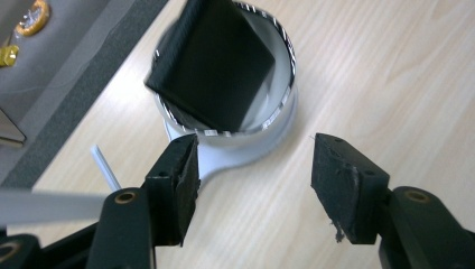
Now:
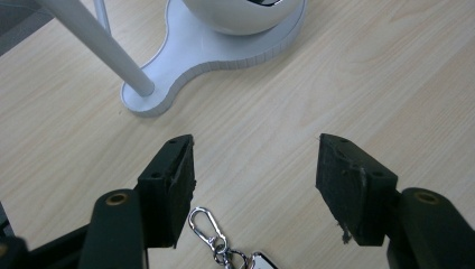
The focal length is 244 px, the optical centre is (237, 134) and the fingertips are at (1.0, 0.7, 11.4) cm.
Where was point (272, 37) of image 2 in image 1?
[272, 132]
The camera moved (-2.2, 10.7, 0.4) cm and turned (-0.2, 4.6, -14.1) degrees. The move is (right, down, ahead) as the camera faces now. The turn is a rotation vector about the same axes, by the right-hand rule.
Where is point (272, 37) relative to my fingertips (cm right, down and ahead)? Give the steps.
Match in image 1: (272, 132)
Lens distortion: small
Without the rotation = (272, 132) rotated by (0.2, -4.6, 14.1) degrees = (252, 137)
Disparity in y = 137 − 37 = 100 px
Pixels from centre = 137 − 134 = 3 px
Depth = (focal length × move down − pixels from centre × move ahead) / disparity = (244 × 10.7 − 3 × 0.4) / 100 = (2610.8 − 1.2) / 100 = 2609.6 / 100 = 26.1 cm
Right of the camera = (x − centre x) × depth / focal length = (272 − 237) × 26.1 / 244 = 3.7 cm
Down from the camera = (y − centre y) × depth / focal length = (37 − 134) × 26.1 / 244 = -10.4 cm
Offset = (right, down, depth) − fingertips = (3.7, -10.4, 26.1) − (1.0, 0.7, 11.4) = (2.7, -11.1, 14.7) cm
Would closing now pinch that exact spot? no
